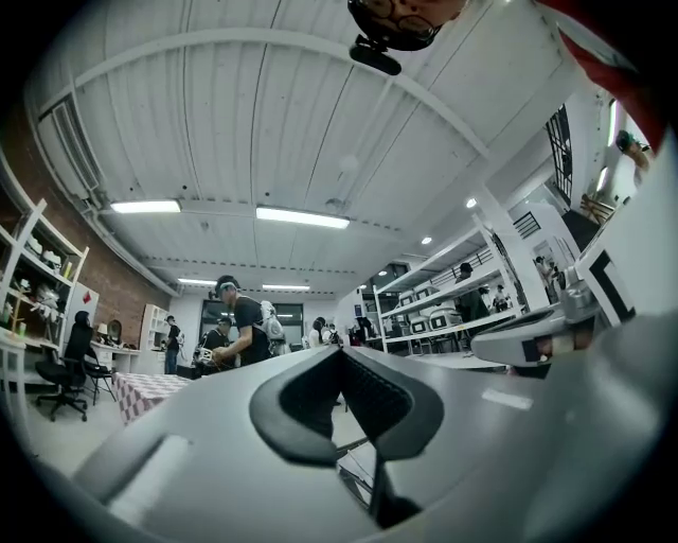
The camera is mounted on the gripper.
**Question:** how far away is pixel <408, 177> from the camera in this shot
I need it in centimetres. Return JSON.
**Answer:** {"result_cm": 187.8}

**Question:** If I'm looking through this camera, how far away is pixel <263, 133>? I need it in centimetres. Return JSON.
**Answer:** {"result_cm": 121.0}

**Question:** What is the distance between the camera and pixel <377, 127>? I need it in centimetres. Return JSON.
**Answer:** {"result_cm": 129.6}

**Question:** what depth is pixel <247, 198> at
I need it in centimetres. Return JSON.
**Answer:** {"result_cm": 187.7}

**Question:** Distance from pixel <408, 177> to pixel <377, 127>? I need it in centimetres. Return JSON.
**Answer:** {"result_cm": 82.7}

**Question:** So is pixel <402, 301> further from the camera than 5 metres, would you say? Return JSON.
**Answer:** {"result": false}

